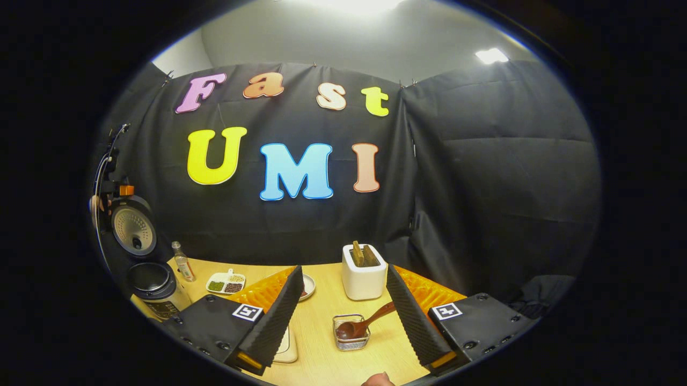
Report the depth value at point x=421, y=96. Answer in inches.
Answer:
35.8 inches
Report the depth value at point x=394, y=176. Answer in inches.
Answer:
38.4 inches
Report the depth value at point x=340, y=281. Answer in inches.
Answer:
23.9 inches
